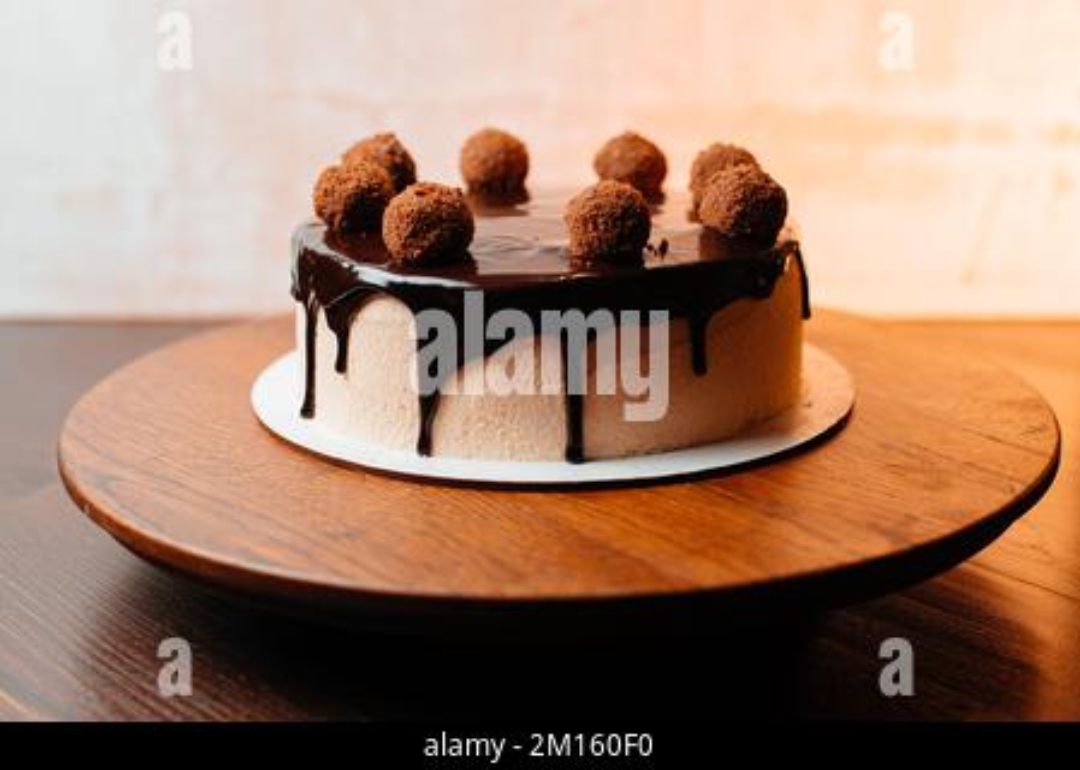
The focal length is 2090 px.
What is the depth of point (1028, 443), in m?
0.777
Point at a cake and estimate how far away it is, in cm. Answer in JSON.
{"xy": [537, 280], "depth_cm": 74.0}
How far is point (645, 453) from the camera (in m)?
0.766
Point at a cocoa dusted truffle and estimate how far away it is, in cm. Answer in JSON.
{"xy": [429, 227], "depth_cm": 75.9}
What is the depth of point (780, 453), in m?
0.762
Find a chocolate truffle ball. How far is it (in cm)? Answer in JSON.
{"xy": [744, 205], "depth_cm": 79.5}
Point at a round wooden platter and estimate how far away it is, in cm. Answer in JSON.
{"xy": [559, 545], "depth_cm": 67.8}
